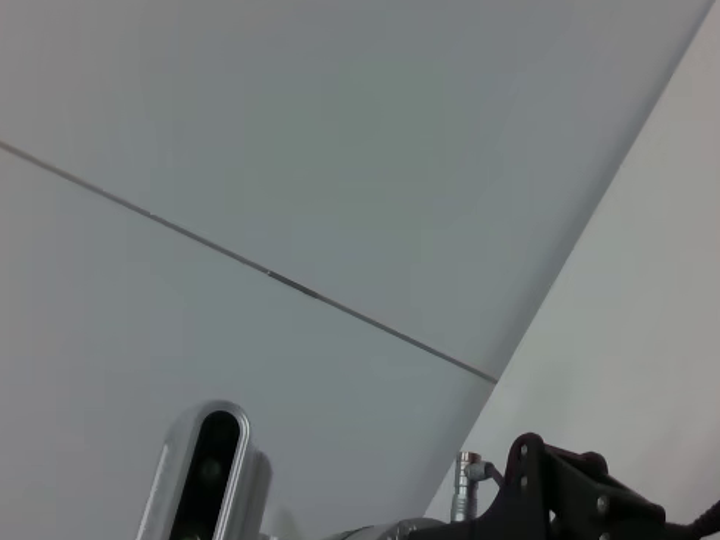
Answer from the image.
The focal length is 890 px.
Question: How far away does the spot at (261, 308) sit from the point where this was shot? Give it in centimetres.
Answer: 70.1

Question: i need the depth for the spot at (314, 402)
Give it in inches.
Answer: 28.7

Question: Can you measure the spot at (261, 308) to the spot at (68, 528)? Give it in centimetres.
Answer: 23.0

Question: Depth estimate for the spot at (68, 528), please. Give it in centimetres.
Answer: 71.0

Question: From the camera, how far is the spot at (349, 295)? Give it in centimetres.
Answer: 71.5

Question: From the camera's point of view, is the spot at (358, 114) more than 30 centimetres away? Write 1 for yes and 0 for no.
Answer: 1

